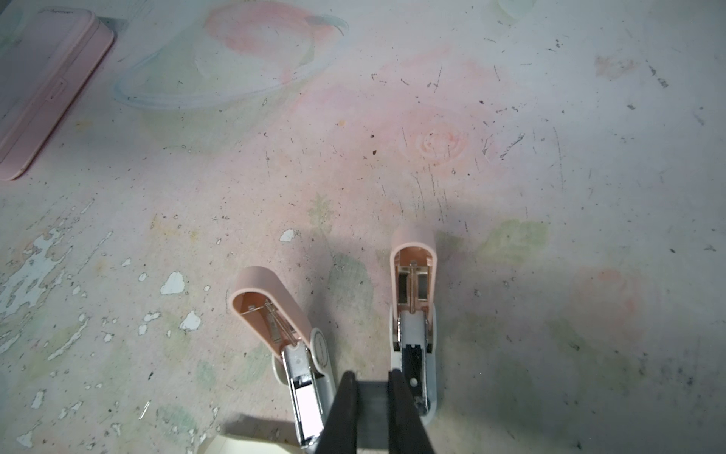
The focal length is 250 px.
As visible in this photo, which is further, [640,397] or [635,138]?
[635,138]

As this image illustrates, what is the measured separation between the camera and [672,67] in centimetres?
20.1

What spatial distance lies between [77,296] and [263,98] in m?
0.230

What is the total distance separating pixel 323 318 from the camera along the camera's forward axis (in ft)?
0.598

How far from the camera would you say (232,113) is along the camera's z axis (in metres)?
0.253

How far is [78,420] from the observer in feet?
0.614

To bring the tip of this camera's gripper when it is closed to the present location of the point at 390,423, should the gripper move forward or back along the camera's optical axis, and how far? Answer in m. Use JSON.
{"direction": "back", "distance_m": 0.019}

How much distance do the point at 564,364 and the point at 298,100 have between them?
0.932 ft

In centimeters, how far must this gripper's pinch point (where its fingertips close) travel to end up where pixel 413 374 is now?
6.5

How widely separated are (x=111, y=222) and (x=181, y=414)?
0.177 m

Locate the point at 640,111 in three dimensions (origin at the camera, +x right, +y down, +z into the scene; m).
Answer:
(0.206, -0.091, 0.194)

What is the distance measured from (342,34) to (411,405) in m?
0.311

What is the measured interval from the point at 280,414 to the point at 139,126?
301 mm

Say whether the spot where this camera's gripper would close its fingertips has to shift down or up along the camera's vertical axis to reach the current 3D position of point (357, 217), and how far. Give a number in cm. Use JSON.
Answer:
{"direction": "up", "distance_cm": 6.5}

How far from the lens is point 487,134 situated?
0.677 ft

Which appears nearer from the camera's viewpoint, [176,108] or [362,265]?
[362,265]

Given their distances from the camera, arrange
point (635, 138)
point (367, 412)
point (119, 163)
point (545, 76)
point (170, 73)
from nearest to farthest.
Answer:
point (367, 412) < point (635, 138) < point (545, 76) < point (119, 163) < point (170, 73)

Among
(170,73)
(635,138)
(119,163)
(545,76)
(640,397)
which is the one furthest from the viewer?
(170,73)

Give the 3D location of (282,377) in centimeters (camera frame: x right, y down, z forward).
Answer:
(-5.7, 8.6, 16.8)

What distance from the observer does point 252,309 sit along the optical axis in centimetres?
13.1

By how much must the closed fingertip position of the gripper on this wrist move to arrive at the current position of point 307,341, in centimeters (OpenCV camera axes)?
(-3.6, 0.7, 5.8)

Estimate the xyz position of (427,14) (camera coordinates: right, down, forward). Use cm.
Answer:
(5.8, -20.8, 25.5)

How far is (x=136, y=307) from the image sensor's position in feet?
0.678

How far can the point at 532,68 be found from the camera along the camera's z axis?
0.219m

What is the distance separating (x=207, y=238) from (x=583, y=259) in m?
0.282

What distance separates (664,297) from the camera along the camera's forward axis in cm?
15.7

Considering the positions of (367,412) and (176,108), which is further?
(176,108)
